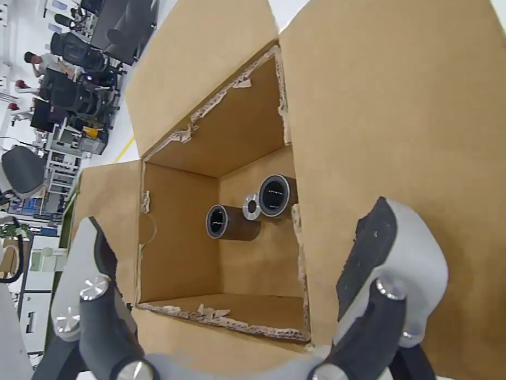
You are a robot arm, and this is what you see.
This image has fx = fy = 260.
### Judging by the image, how wide do you think the dark cylinder seen at (226, 222) is (metres)?
The width across the dark cylinder seen at (226, 222) works out to 0.048 m.

### What is the longest dimension of the dark cylinder seen at (226, 222) (metres)?
From one end to the other, the dark cylinder seen at (226, 222) is roughly 0.085 m.

### The dark cylinder seen at (226, 222) and the box seen at (409, 97): distance (metres)?
The estimated distance from the box seen at (409, 97) to the dark cylinder seen at (226, 222) is 0.278 m.

### The dark cylinder seen at (226, 222) or the box seen at (409, 97), which one's closer?
Between the box seen at (409, 97) and the dark cylinder seen at (226, 222), the one more in the foreground is the box.

